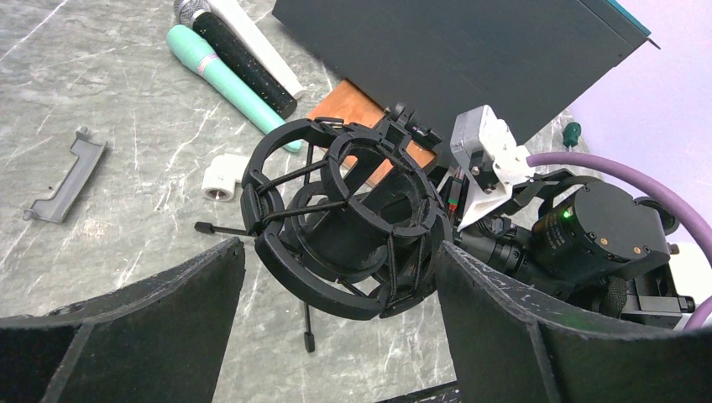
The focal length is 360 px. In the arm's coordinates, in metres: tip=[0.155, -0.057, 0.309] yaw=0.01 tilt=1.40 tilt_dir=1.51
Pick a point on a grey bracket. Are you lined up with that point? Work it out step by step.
Grey bracket: at (67, 183)
Where the gripper would land if lowered straight down: (239, 340)
Error right in the picture ≈ -0.208 m
Error up in the picture ≈ 0.146 m
Picture right, in the arm's axes = (cos(yaw), sin(yaw)) = (cos(0.01), sin(0.01)) = (1.000, 0.010)
Picture up, in the arm's axes = (-sin(yaw), cos(yaw)) = (-0.010, 1.000)
Move = error right * picture right + error up * picture up = -0.208 * (1.000, 0.010) + 0.146 * (-0.010, 1.000) = (-0.209, 0.144) m
Goal = tip + move = (0.155, -0.057) + (-0.209, 0.144) = (-0.054, 0.087) m
Length of the move = sqrt((-0.209)^2 + 0.144^2) = 0.254 m
Lined up (within 0.02 m)? 0.254 >= 0.02, so no
